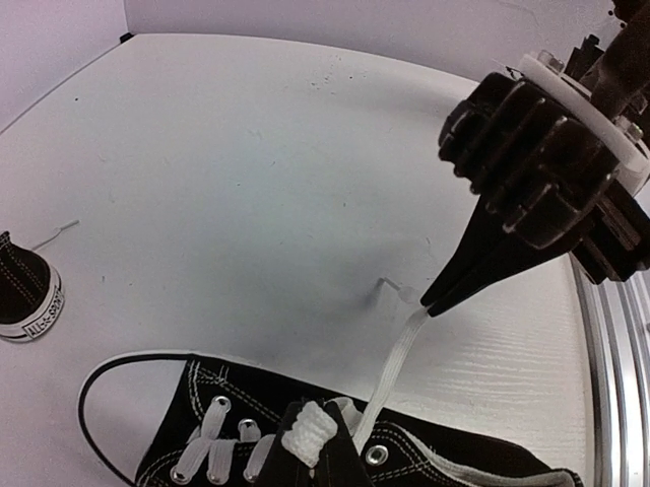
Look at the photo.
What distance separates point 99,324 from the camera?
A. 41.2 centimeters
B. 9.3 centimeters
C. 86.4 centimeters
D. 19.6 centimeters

D. 19.6 centimeters

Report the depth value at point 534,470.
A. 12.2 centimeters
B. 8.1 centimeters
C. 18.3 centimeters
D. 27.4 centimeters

A. 12.2 centimeters

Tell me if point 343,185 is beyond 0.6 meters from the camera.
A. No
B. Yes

A. No

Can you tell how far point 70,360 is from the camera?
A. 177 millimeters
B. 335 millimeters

A. 177 millimeters

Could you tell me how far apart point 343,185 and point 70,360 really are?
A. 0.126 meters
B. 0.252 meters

B. 0.252 meters

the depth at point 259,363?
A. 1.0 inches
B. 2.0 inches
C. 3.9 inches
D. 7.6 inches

D. 7.6 inches

